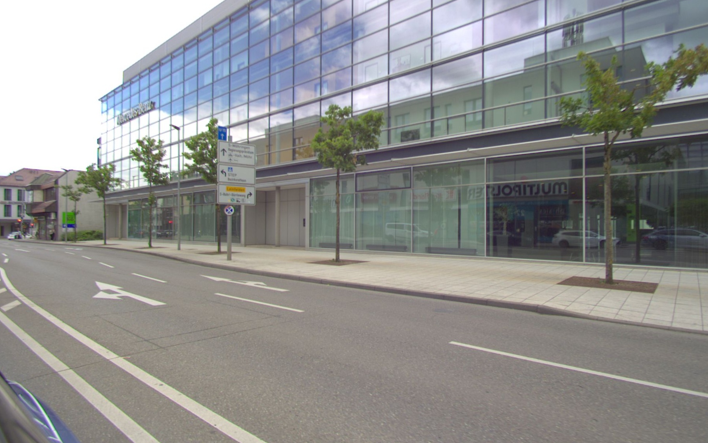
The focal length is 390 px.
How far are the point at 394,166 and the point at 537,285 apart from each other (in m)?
9.56

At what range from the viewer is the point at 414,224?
1865 cm

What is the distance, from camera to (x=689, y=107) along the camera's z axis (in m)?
12.0

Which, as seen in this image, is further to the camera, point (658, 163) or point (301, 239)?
point (301, 239)

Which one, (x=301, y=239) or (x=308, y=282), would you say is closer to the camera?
(x=308, y=282)

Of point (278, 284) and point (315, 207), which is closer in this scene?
point (278, 284)

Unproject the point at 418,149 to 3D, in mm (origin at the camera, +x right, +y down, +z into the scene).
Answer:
(3032, -3271, 18336)

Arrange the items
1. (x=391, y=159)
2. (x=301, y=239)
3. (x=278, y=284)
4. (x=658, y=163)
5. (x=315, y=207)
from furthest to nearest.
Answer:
(x=301, y=239) > (x=315, y=207) > (x=391, y=159) > (x=658, y=163) > (x=278, y=284)

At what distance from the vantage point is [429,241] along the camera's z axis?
18369 millimetres

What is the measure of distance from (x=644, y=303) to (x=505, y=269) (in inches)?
227

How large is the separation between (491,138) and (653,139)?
17.6 feet

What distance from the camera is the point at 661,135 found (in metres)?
12.3

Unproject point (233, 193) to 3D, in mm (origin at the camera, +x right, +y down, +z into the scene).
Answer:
(-5535, -1228, 17915)

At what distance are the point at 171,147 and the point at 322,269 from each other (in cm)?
2666

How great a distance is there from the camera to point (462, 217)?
56.9 ft

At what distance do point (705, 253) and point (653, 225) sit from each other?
1486 millimetres

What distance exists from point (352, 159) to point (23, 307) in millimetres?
11470

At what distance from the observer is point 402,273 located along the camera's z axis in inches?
513

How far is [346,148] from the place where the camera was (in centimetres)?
1499

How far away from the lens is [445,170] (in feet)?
58.7

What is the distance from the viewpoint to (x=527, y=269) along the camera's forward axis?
1352 centimetres

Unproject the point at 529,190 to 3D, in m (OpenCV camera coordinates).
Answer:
(17.41, -2.98, 38.68)

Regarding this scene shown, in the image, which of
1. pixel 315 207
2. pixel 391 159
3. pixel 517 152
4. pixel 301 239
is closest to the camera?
pixel 517 152
